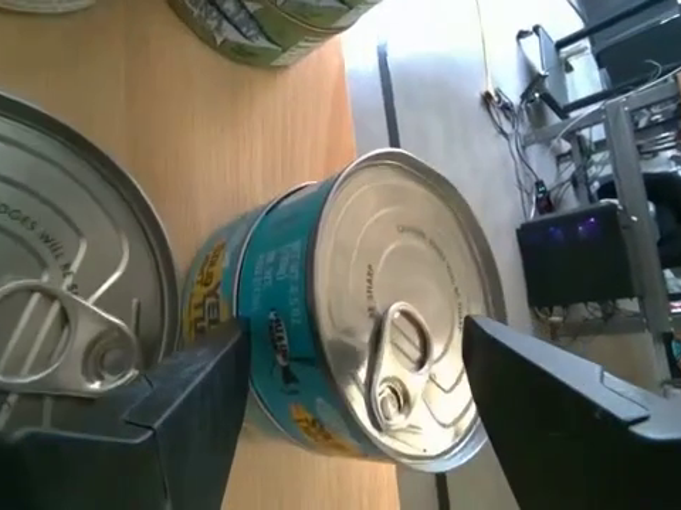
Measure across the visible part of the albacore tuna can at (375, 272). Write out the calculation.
True size ≈ 7.9 cm
Edge pixels: (348, 454), (394, 150)
Apparent size = √((394 − 348)² + (454 − 150)²) = 307 px
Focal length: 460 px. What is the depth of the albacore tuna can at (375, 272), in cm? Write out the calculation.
Depth = focal length × true size / apparent size = 460 × 7.9 / 307 = 11.8 cm
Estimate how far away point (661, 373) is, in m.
3.630
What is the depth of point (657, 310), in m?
2.224
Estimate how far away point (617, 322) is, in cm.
239.4
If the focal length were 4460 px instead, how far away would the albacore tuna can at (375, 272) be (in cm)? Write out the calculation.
Depth = focal length × true size / apparent size = 4460 × 7.9 / 307 = 114.8 cm
